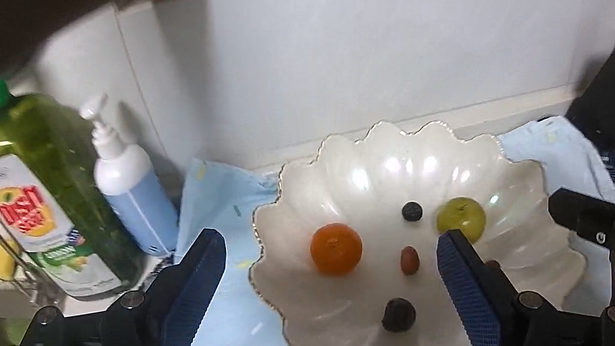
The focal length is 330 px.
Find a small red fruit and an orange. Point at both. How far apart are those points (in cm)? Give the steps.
Small red fruit: at (409, 259), depth ≈ 28.2 cm
Orange: at (336, 249), depth ≈ 27.7 cm
Gap in the image plane ≈ 6.8 cm
Depth gap = 28.2 - 27.7 = 0.5 cm
Total distance = √(gap in the image plane² + depth gap²) = √(6.8² + 0.5²) = 6.8 cm
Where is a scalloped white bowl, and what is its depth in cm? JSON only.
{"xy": [530, 189], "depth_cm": 28.7}
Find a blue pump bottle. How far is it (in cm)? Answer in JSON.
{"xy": [130, 181], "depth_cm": 25.8}
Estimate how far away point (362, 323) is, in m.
0.245
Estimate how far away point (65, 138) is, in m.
0.219
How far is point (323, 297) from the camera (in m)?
0.264
